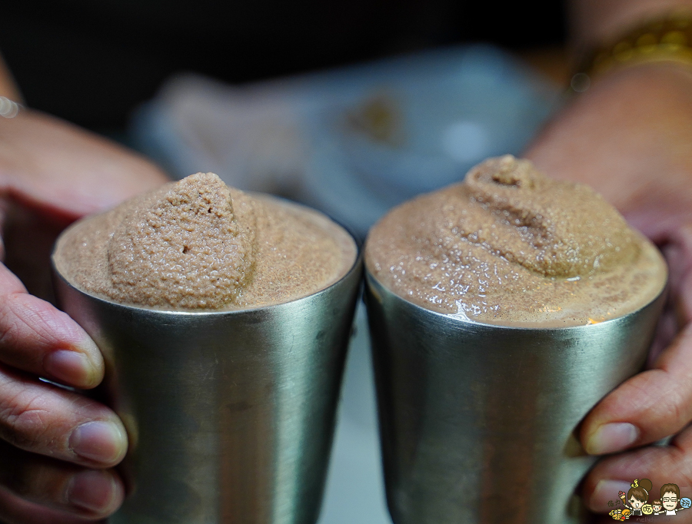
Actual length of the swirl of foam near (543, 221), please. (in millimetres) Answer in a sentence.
The physical length of the swirl of foam near (543, 221) comes to roughly 53 mm.

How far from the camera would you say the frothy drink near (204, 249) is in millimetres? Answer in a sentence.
Judging by eye, the frothy drink near (204, 249) is 246 mm from the camera.

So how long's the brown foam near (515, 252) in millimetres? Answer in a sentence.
Taking its longest dimension, the brown foam near (515, 252) measures about 84 mm.

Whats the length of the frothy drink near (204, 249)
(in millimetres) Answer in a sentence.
At full length, the frothy drink near (204, 249) measures close to 81 mm.

